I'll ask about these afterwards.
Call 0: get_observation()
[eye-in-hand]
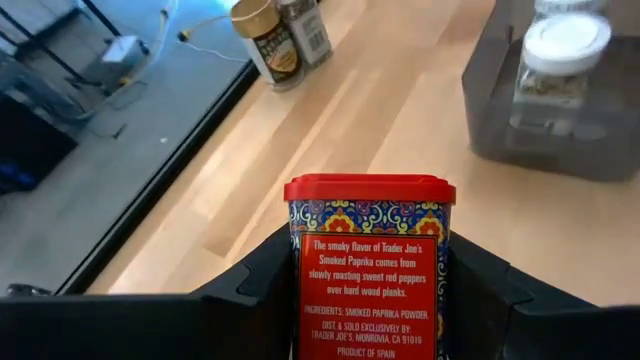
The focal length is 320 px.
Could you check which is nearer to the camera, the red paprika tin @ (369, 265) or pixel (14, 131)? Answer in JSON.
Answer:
{"result": "red paprika tin @ (369, 265)"}
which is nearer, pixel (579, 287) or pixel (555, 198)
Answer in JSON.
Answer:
{"result": "pixel (579, 287)"}
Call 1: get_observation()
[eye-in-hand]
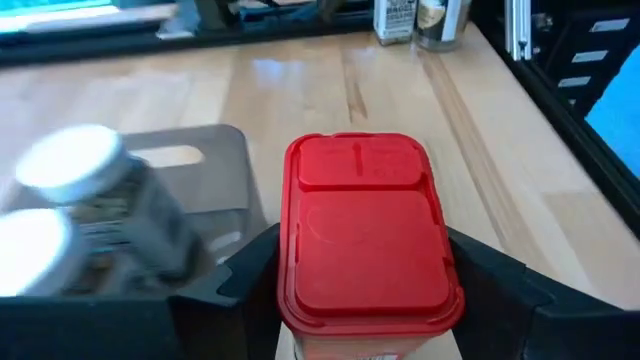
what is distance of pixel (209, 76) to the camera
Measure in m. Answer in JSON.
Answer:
{"result_m": 0.406}
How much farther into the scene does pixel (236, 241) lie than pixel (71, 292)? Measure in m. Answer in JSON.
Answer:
{"result_m": 0.116}
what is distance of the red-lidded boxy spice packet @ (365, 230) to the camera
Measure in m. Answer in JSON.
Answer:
{"result_m": 0.085}
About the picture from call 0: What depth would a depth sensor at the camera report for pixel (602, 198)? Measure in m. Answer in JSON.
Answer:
{"result_m": 0.250}
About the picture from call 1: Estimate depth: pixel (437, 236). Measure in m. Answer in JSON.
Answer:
{"result_m": 0.084}
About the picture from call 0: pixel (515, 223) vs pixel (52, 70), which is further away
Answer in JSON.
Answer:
{"result": "pixel (52, 70)"}
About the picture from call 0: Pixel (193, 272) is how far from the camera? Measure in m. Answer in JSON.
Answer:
{"result_m": 0.335}
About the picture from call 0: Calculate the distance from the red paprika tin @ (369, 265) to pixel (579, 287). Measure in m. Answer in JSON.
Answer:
{"result_m": 0.229}
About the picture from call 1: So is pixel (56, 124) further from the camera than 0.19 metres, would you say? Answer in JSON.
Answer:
{"result": true}
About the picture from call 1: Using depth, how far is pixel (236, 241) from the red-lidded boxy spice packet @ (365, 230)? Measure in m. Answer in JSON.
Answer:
{"result_m": 0.182}
